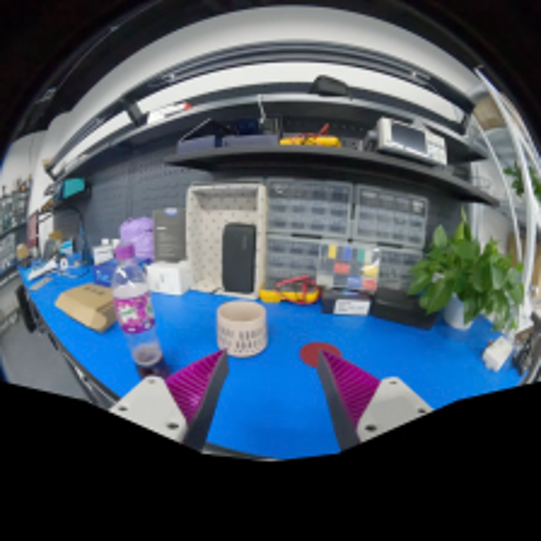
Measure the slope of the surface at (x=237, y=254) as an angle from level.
Approx. 89 deg
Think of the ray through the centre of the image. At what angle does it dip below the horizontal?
Approx. 17 deg
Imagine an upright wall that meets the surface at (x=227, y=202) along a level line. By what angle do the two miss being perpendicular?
Approx. 90 deg
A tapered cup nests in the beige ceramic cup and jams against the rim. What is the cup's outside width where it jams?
Approx. 87 millimetres
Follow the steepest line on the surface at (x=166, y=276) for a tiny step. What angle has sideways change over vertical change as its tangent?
Approx. 2 deg
